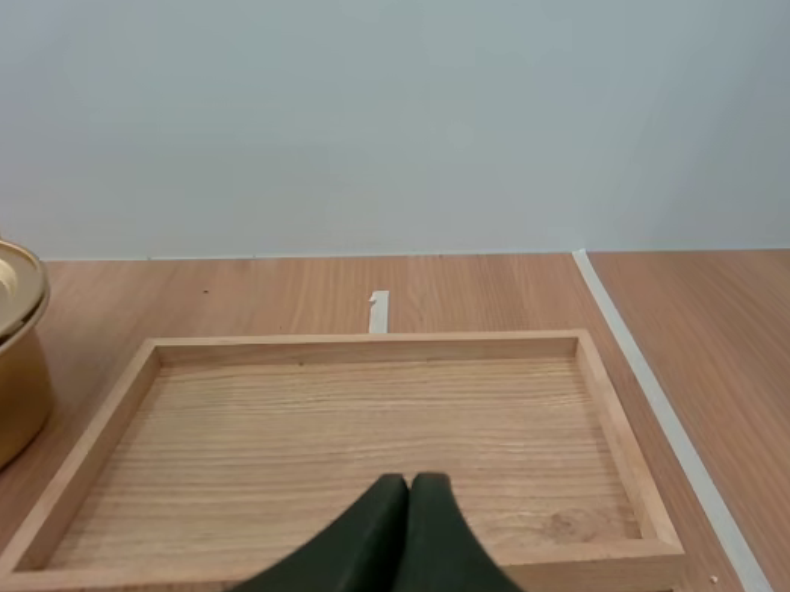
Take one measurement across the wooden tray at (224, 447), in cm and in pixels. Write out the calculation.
Physical size ≈ 26.0 cm
Edges: (47, 486), (641, 451)
Size in pixels = √((641 - 47)² + (486 - 451)²) = 595 px
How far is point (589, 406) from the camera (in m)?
0.319
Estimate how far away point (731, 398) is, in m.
0.342
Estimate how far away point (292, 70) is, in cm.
39.6
